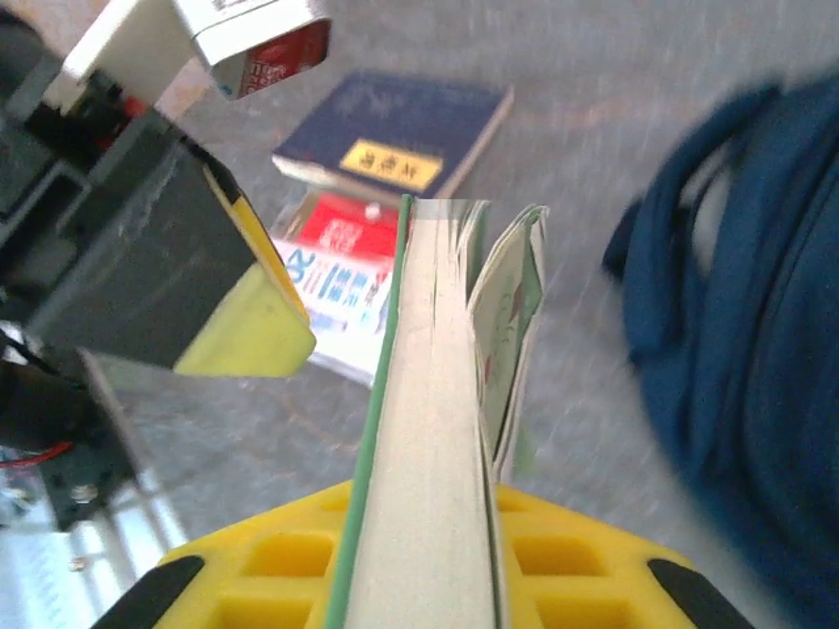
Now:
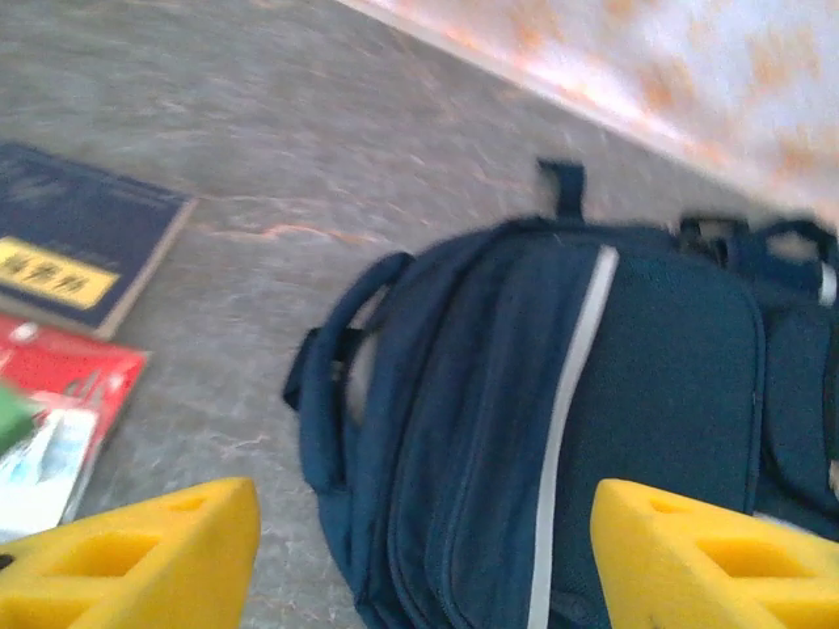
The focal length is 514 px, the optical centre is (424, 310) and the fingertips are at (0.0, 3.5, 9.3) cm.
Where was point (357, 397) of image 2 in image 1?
[703, 242]
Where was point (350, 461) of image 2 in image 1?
[692, 316]
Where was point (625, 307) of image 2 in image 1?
out of view
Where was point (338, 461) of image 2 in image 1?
[676, 316]
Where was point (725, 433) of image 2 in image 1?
out of view
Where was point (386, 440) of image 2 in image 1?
[756, 265]
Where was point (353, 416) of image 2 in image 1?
[698, 262]
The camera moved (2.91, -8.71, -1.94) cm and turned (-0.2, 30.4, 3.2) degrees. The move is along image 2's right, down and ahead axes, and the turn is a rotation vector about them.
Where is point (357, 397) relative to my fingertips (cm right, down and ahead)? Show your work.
In image 1: (703, 242)
Lens distortion: small
Corrected for the turn = (703, 242) rotated by (0.2, -30.4, -3.2) degrees = (403, 242)
Disparity in y = 242 − 397 = -155 px
Pixels from centre = 242 − 310 = -68 px
Depth = (focal length × move down − pixels from centre × move ahead) / disparity = (514 × (-8.71) − (-68) × (-1.94)) / (-155) = (-4476.94 − 131.92) / (-155) = -4608.86 / (-155) = 29.7 cm
Right of the camera = (x − centre x) × depth / focal length = (357 − 424) × 29.7 / 514 = -3.9 cm
Down from the camera = (y − centre y) × depth / focal length = (397 − 310) × 29.7 / 514 = 5.0 cm
From the fingertips = (right, down, depth) − fingertips = (-3.9, 5.0, 29.7) − (0.0, 3.5, 9.3) = (-3.9, 1.5, 20.4) cm
Between the fingers? no
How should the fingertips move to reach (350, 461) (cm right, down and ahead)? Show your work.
In image 1: (692, 316)
Lens distortion: small
Corrected for the turn = (692, 316) rotated by (0.2, -30.4, -3.2) degrees = (398, 308)
Disparity in y = 308 − 461 = -153 px
Pixels from centre = 308 − 310 = -2 px
Depth = (focal length × move down − pixels from centre × move ahead) / disparity = (514 × (-8.71) − (-2) × (-1.94)) / (-153) = (-4476.94 − 3.88) / (-153) = -4480.82 / (-153) = 29.3 cm
Right of the camera = (x − centre x) × depth / focal length = (350 − 424) × 29.3 / 514 = -4.2 cm
Down from the camera = (y − centre y) × depth / focal length = (461 − 310) × 29.3 / 514 = 8.6 cm
From the fingertips = (right, down, depth) − fingertips = (-4.2, 8.6, 29.3) − (0.0, 3.5, 9.3) = (-4.2, 5.1, 20.0) cm
Between the fingers? no
